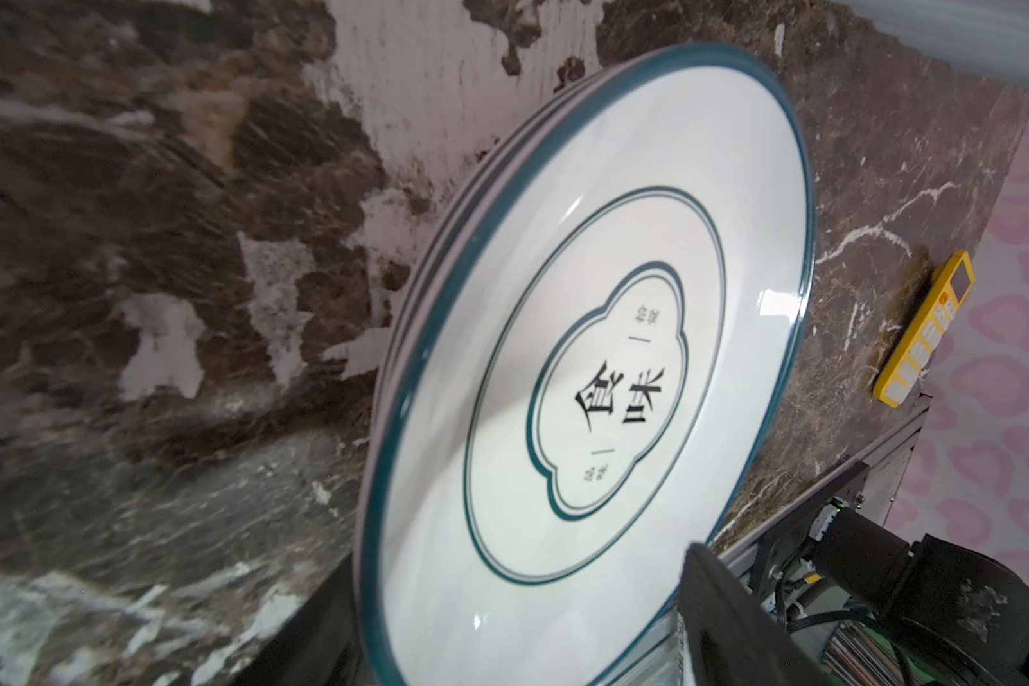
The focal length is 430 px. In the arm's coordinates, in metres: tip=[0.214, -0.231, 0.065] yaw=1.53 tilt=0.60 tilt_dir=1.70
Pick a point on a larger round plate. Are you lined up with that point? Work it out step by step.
Larger round plate: pixel (597, 339)
Going straight down, the gripper lands at: (461, 486)
Offset right in the image ≈ 0.056 m
Offset up in the image ≈ 0.024 m
Image right, in the arm's axes = (cos(yaw), sin(yaw)) = (cos(1.53), sin(1.53)) = (0.041, 0.999)
Image up, in the arm's axes = (-sin(yaw), cos(yaw)) = (-0.999, 0.041)
Move = offset right × image right + offset up × image up = 0.056 × (0.041, 0.999) + 0.024 × (-0.999, 0.041) = (-0.022, 0.057) m
Goal = tip + move = (0.214, -0.231) + (-0.022, 0.057) = (0.192, -0.174) m
Length of the move = √((-0.022)² + 0.057²) = 0.061 m
Lined up (within 0.02 m)? 0.061 ≥ 0.02, so no
